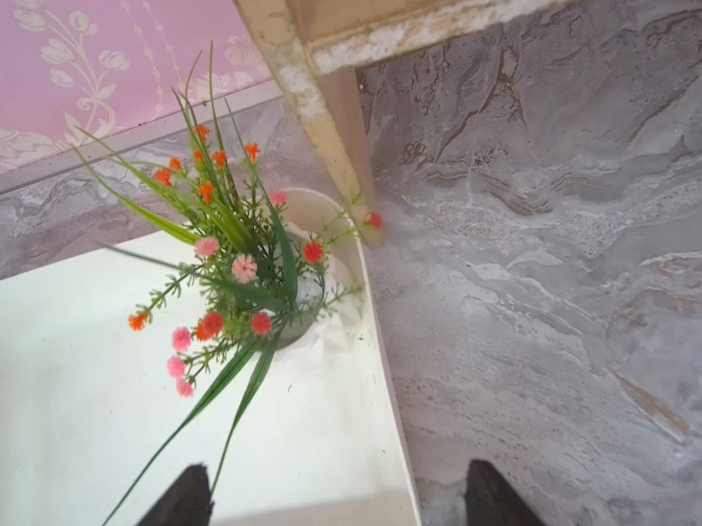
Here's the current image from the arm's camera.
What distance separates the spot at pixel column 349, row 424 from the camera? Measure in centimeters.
The depth is 29.7 centimeters.
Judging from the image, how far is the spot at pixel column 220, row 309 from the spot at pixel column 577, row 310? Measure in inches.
Straight line: 9.6 inches.
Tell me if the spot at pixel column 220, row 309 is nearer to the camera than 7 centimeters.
no
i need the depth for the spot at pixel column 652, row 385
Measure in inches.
Around 10.6 inches.
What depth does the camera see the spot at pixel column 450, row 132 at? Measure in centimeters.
It's roughly 33.6 centimeters from the lens.
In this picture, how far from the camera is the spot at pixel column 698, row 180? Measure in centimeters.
Roughly 29.2 centimeters.
